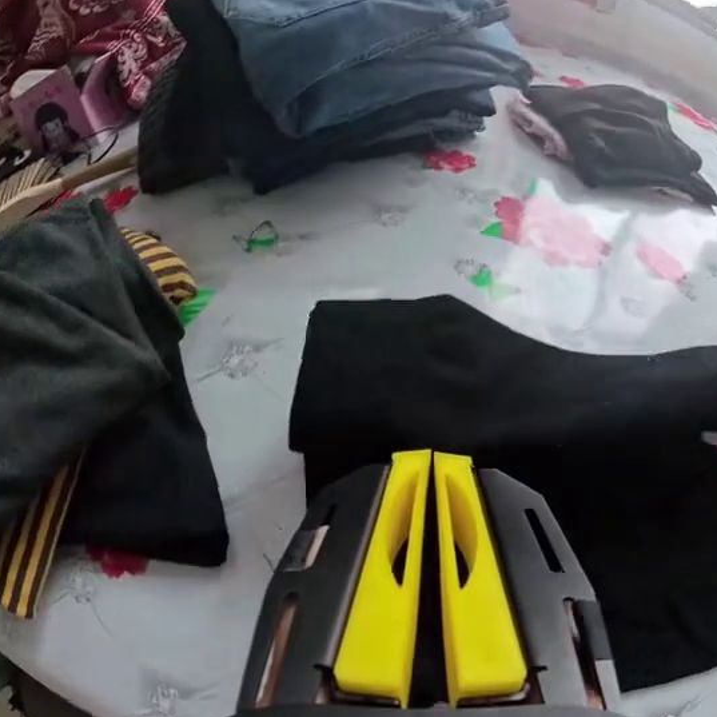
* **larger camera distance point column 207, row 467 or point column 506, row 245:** Point column 506, row 245
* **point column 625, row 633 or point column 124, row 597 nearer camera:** Point column 625, row 633
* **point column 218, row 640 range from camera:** 198 millimetres
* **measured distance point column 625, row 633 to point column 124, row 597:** 372 millimetres
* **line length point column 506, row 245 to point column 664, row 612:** 382 millimetres
